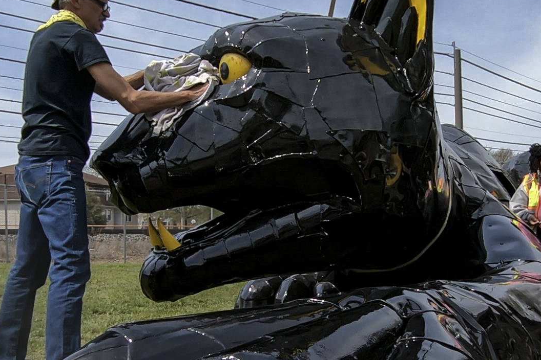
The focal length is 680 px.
**Kindly provide the distance between the dark navy t-shirt at <59, 91> and the man cleaning sculpture at <61, 174>. [m] Reply in plain English.**
Somewhere around 0.37 m.

